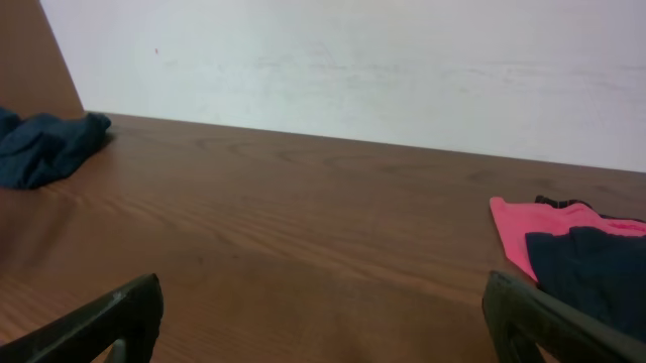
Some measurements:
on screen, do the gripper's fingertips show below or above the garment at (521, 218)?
below
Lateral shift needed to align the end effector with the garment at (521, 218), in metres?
0.246 metres to the right
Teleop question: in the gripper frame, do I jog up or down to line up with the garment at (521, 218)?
down
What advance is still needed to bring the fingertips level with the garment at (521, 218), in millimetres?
275 millimetres
